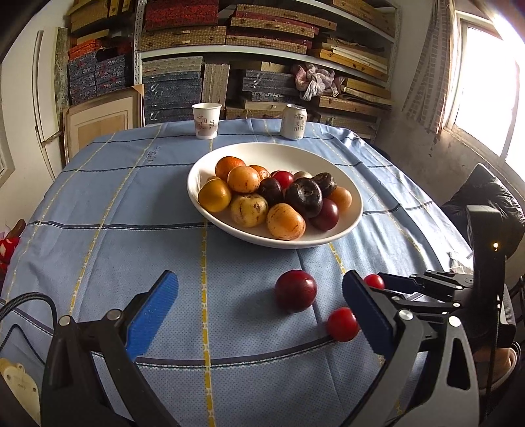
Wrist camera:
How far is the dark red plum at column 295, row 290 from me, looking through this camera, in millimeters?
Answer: It's about 161mm away.
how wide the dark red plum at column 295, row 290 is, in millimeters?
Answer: Something like 37mm.
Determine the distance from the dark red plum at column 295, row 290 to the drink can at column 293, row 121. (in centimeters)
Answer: 43.6cm or so.
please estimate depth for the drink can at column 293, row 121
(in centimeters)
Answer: Maybe 46.9cm.
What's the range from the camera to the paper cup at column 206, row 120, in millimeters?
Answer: Roughly 421mm from the viewpoint.
